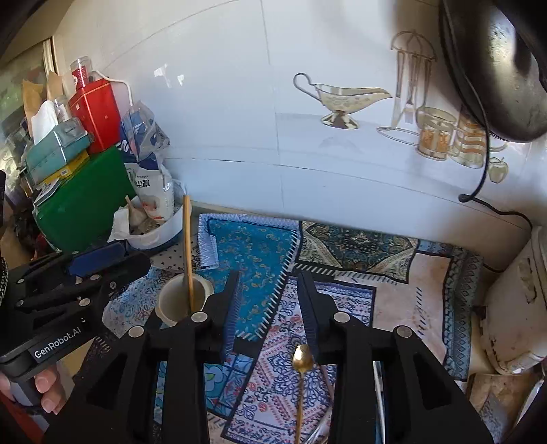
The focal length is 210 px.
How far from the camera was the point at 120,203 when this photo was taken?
0.459 meters

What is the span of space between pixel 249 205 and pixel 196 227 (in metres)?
0.151

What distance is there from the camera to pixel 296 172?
0.355 meters

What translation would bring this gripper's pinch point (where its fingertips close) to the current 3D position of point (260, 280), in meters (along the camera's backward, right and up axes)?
(-0.270, -0.014, -0.069)

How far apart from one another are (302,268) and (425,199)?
265mm

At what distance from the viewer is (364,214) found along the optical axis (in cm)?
35.5

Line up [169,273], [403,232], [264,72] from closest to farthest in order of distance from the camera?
[264,72]
[403,232]
[169,273]

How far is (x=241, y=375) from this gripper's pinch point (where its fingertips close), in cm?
25.1

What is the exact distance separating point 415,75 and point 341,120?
133 millimetres

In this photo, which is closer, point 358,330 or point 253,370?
point 358,330

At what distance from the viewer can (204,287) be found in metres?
0.294

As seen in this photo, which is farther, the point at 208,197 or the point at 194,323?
the point at 208,197

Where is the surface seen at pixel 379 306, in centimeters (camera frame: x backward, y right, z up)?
(-32.4, 20.4, -14.7)

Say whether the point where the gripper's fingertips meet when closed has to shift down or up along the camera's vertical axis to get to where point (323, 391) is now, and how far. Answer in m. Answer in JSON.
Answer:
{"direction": "down", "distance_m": 0.216}

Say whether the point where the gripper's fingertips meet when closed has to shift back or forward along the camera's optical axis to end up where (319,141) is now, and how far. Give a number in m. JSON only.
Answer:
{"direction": "forward", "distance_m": 0.169}

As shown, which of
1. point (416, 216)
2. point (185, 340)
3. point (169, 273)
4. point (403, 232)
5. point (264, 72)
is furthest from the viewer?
point (169, 273)

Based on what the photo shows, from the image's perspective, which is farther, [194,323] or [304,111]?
[304,111]

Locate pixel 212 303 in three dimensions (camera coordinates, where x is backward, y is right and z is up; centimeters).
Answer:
(-8.5, -2.4, -3.3)

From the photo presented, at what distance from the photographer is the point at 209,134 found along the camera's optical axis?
36.4 cm

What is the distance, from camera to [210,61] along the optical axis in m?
0.253

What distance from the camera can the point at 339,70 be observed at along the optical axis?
20.9 cm

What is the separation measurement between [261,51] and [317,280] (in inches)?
15.73

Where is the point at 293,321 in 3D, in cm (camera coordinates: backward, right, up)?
(-33.3, 4.5, -16.3)

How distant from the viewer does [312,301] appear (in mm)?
88

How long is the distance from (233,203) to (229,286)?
38.9cm

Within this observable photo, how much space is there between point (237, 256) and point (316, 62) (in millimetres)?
388

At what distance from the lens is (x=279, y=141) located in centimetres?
32.4
